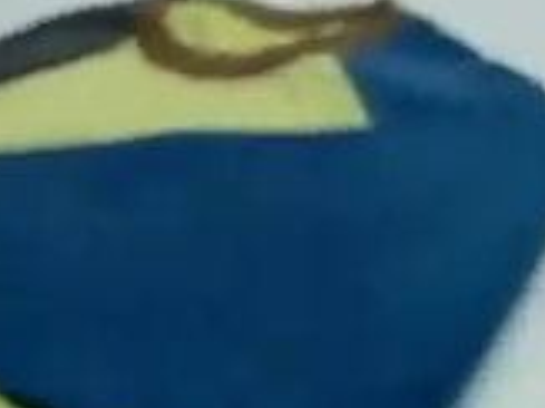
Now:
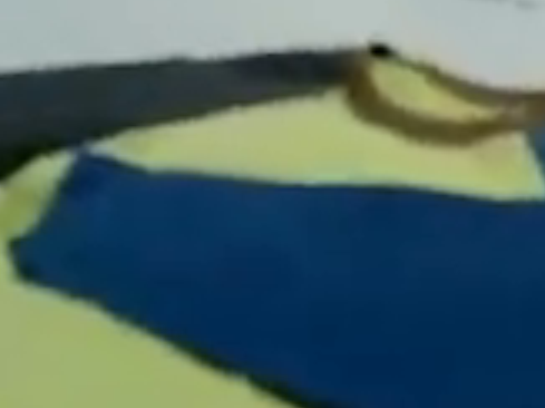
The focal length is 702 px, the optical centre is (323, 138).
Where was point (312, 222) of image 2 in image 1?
[94, 188]
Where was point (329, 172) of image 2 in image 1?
[117, 130]
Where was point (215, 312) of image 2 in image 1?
out of view
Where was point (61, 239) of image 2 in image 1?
out of view
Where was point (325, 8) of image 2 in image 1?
out of view
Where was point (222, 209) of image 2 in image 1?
out of view
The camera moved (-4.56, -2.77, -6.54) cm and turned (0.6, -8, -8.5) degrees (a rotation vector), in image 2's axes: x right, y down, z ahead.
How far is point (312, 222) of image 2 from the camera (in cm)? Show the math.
Match in image 1: (94, 188)
Lens distortion: too large to triangulate
Estimated depth ~ 32.0 cm
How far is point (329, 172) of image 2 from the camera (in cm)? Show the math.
Match in image 1: (117, 130)
Lens distortion: too large to triangulate
Estimated depth ~ 35.1 cm
